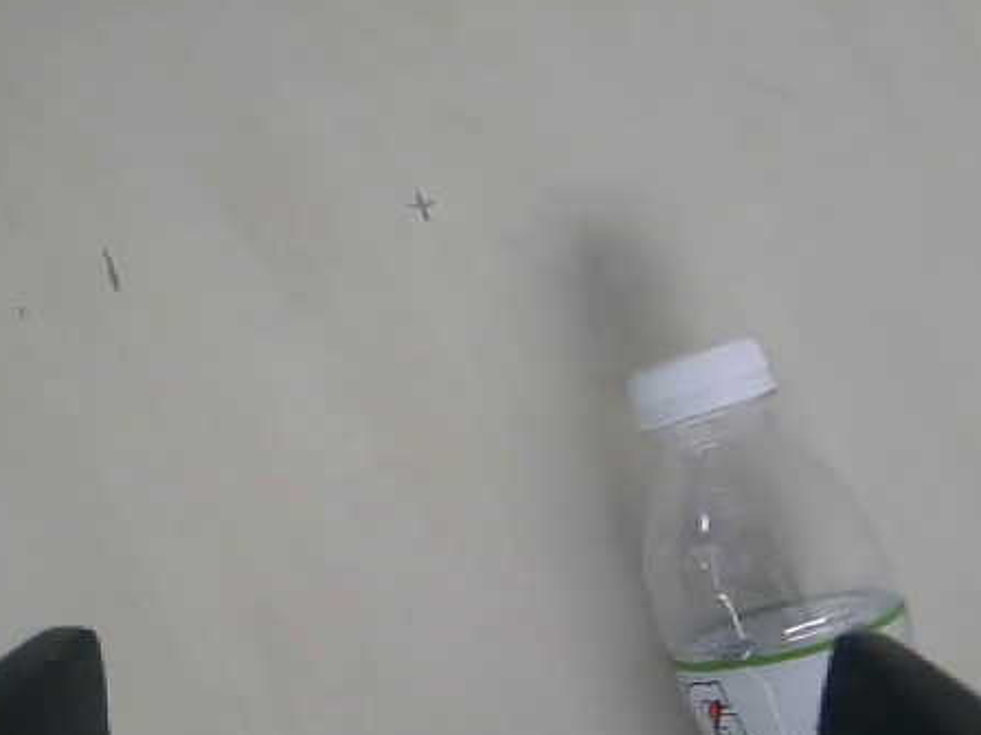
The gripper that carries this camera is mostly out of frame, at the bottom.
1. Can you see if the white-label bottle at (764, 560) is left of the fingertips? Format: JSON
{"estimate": false}
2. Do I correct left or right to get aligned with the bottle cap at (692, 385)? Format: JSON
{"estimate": "right"}
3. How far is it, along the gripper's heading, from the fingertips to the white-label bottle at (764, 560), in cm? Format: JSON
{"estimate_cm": 16.6}
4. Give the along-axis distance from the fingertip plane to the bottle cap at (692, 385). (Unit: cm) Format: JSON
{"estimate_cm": 18.9}
